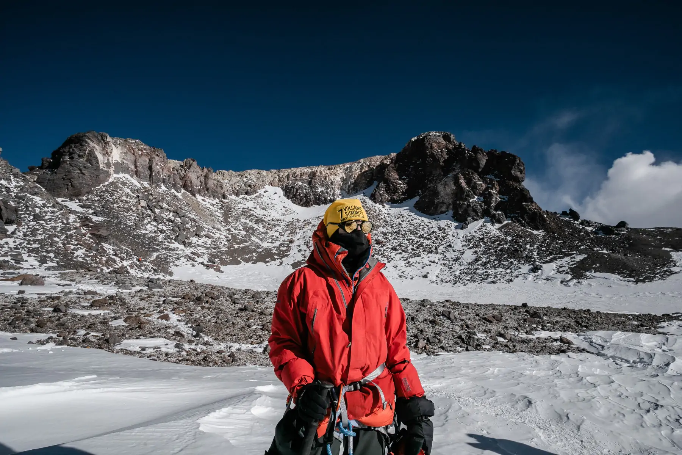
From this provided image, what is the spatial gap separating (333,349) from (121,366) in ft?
21.4

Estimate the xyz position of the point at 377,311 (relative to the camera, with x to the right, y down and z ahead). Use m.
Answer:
(0.27, 0.63, 2.32)

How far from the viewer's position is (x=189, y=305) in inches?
493

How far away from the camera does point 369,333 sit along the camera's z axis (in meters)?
2.26

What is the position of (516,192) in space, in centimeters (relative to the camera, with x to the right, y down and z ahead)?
(2650, -534, 4697)

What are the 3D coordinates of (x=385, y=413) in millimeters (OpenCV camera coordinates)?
(314, 1295, 2178)

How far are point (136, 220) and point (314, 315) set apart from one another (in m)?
41.1

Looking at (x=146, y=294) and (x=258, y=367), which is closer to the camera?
(x=258, y=367)

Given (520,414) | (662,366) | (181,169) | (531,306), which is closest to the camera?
(520,414)

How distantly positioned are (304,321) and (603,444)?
4.86 metres

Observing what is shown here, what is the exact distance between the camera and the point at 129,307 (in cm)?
1136

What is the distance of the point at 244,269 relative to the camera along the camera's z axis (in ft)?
123

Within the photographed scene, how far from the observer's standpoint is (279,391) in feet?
17.4

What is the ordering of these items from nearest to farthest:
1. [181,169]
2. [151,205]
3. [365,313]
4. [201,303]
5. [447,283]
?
[365,313] → [201,303] → [447,283] → [151,205] → [181,169]

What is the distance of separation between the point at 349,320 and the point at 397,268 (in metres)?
36.0

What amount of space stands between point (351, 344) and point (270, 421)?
2776 millimetres

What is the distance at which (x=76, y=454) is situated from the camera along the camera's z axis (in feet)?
8.50

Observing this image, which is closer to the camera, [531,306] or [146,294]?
[146,294]

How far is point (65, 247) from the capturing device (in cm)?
2319

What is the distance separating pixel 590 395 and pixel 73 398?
818cm

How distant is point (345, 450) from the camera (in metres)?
2.11

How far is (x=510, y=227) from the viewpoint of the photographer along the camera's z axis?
42.5 metres

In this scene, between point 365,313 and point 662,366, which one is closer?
point 365,313
